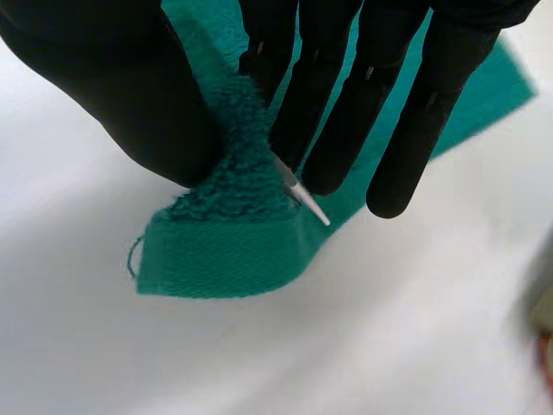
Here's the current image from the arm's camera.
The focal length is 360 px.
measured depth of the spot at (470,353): 21.0 centimetres
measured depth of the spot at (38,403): 13.9 centimetres
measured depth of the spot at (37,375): 14.1 centimetres
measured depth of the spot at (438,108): 11.6 centimetres
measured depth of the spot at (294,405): 16.5 centimetres
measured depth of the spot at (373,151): 22.6 centimetres
